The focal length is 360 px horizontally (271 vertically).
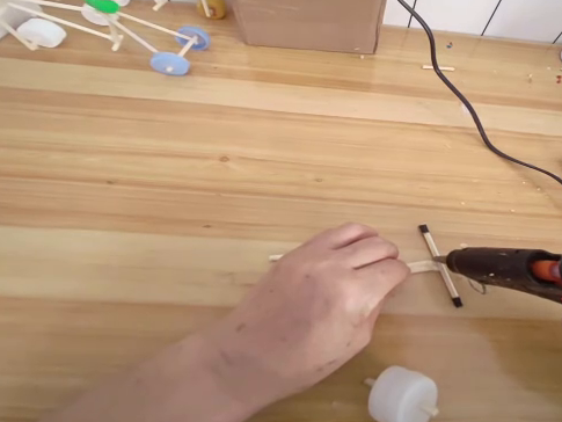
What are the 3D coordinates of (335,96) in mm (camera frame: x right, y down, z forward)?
(51, -148, 339)

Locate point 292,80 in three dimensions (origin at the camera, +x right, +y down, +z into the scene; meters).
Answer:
(0.009, -0.175, 0.357)

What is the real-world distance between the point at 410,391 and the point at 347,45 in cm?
38.5

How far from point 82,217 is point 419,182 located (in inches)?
9.84

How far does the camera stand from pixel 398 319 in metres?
0.25

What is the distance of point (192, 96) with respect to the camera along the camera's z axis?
1.171 ft

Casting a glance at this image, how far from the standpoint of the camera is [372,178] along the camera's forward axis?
0.970 feet

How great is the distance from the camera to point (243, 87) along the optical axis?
35.7 cm

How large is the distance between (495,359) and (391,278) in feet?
0.33

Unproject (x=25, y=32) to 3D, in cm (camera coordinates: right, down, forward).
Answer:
(-23.4, -22.3, 37.5)

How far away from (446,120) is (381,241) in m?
0.19

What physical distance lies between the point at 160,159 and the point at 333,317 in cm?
22.0

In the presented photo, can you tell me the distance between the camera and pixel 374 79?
345mm

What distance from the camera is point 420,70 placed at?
1.132 feet

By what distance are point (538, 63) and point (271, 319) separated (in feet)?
1.45

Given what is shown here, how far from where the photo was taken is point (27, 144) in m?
0.34

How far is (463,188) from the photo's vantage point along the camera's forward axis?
0.28m

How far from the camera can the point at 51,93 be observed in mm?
370
